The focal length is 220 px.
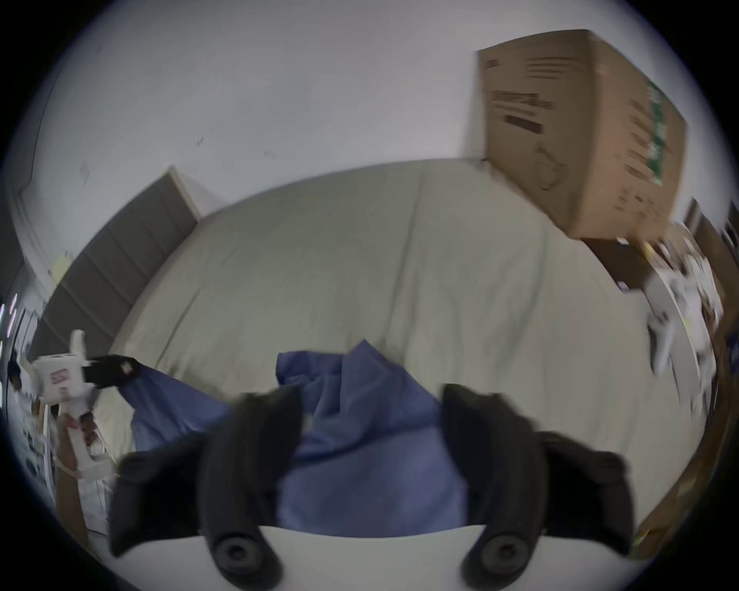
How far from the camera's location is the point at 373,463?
0.19 meters

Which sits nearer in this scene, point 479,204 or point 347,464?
point 347,464

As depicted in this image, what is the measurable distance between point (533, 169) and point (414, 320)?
1.887 feet

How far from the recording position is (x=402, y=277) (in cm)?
35.4

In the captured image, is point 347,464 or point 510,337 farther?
point 510,337

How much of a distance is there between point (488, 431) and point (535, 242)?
1.469 feet

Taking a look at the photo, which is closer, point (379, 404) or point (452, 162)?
point (379, 404)

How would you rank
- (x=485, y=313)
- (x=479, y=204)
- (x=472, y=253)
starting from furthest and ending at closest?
1. (x=479, y=204)
2. (x=472, y=253)
3. (x=485, y=313)

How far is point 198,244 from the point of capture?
0.70m

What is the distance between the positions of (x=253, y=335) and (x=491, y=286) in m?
0.40

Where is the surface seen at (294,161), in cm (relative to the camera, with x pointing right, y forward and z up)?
(-32.4, 79.4, 58.0)

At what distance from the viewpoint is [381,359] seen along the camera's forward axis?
0.871 ft

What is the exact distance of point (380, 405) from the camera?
0.760ft

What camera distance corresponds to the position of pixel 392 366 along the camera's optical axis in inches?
10.12

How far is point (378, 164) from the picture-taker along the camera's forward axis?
2.636 ft

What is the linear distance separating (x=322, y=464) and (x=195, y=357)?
0.32m

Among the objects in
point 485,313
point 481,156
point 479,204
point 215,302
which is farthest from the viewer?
point 481,156

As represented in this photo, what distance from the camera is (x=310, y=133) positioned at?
0.70m

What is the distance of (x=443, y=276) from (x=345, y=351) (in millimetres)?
194

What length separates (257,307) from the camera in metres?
0.38

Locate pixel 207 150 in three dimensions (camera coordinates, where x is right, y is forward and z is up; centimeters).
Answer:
(-77.1, 69.6, 69.4)

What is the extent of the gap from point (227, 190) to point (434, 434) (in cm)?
124.3

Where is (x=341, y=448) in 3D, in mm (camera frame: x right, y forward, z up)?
(-31, 204, -169)
